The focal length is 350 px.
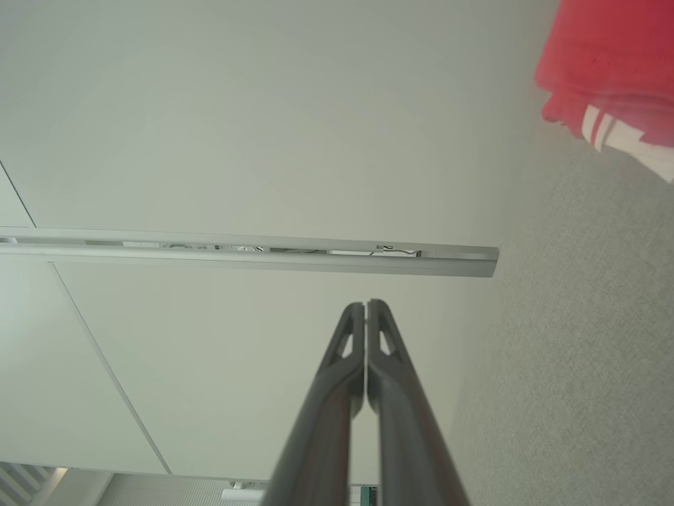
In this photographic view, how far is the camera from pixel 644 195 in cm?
16.7

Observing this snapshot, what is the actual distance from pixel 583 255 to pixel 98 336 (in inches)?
44.92

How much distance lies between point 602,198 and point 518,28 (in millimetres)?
455

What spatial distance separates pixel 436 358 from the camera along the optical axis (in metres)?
0.869

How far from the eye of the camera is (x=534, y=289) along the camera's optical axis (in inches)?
10.99

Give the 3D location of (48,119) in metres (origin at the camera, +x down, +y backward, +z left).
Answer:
(-0.250, -0.689, 0.539)

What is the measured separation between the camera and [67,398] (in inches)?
45.04

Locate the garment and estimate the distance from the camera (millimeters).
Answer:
(672, 64), 105 millimeters

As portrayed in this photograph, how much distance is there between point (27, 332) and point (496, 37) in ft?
4.363

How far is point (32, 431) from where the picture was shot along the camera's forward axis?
1.288 metres

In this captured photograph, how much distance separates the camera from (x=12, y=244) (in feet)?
2.774

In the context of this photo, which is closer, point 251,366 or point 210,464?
point 251,366

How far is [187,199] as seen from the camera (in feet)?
2.437

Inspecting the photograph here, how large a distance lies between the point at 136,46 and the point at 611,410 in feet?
2.554

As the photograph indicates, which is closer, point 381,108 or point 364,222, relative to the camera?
point 381,108

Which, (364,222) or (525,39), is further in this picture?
(364,222)

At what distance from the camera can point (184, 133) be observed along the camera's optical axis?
2.212 feet

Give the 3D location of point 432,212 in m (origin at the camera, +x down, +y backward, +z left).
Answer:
(-0.081, -0.688, -0.191)
